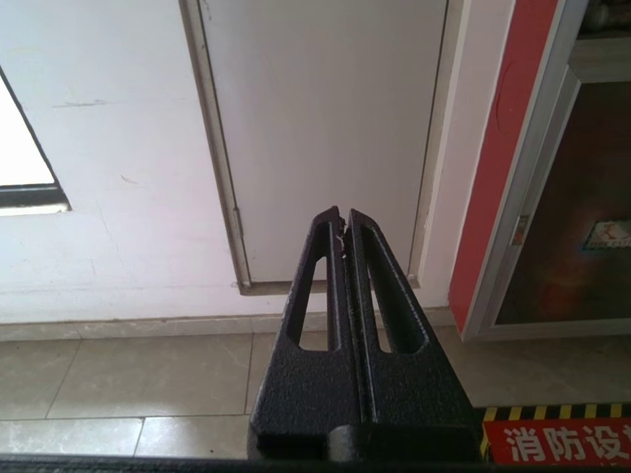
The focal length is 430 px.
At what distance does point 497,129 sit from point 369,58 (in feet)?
1.055

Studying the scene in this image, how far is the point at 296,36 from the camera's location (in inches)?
35.92

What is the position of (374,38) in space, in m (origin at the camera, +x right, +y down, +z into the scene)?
(0.127, -0.424, 0.919)

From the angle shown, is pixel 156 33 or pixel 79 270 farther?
pixel 79 270

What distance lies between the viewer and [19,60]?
902 millimetres

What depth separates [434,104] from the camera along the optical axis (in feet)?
3.338

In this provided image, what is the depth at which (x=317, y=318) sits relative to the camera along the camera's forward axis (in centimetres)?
144.4

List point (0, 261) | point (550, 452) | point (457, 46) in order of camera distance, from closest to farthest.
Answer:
point (457, 46) → point (550, 452) → point (0, 261)

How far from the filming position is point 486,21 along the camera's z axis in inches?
34.33

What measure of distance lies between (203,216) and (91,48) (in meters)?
0.473

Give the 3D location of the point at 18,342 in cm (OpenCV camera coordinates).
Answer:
(-106.0, 37.9, 148.5)

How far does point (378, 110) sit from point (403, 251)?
0.468m

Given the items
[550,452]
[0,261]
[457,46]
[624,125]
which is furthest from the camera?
[0,261]

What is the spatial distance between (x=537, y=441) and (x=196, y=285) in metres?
1.078

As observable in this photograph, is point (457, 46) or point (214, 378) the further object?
point (214, 378)

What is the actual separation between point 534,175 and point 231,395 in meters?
1.026

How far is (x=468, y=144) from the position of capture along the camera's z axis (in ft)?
3.426

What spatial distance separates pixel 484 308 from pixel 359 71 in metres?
0.689

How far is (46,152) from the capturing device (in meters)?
1.042

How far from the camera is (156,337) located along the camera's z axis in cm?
147.4

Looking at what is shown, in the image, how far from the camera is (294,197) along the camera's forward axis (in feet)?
3.852

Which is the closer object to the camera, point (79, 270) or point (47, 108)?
point (47, 108)

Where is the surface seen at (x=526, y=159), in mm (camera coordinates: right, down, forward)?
(422, -154, 863)
